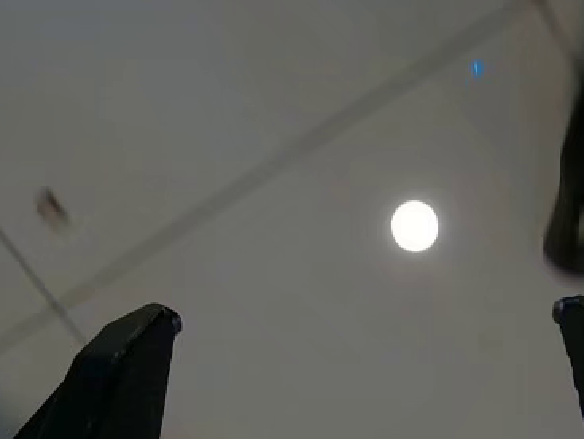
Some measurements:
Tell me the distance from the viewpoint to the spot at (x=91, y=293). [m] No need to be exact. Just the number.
0.72
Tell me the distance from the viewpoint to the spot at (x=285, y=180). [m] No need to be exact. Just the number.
0.64
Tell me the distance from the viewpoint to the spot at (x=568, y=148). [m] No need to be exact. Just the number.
0.57
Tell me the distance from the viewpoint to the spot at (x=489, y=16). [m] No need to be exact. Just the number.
0.55
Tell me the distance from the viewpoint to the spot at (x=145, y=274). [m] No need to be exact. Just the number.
0.70
